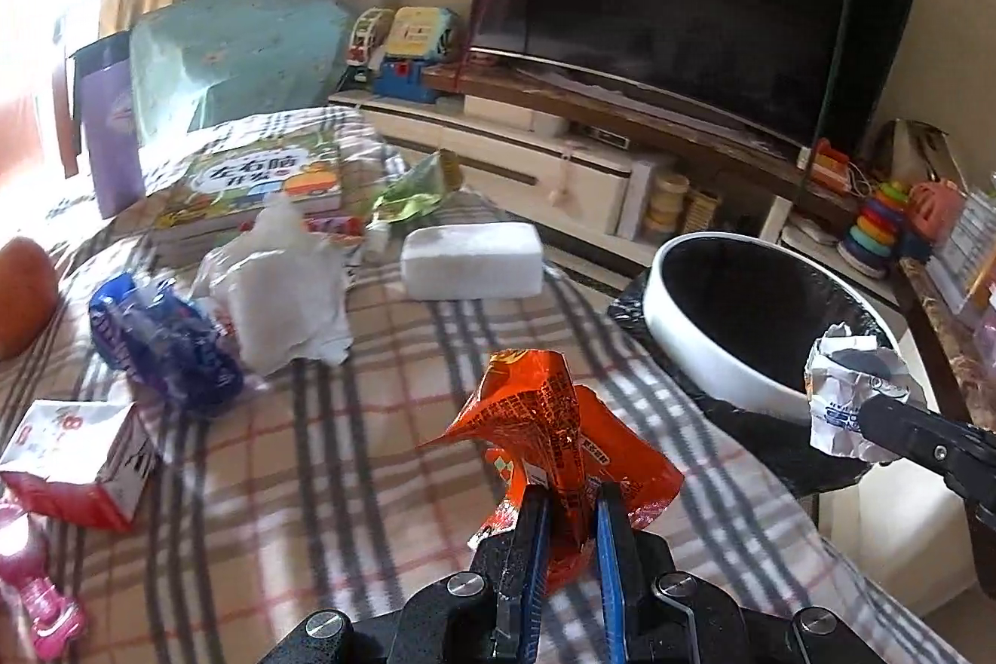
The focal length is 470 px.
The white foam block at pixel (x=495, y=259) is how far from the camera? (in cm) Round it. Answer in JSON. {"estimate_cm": 25}
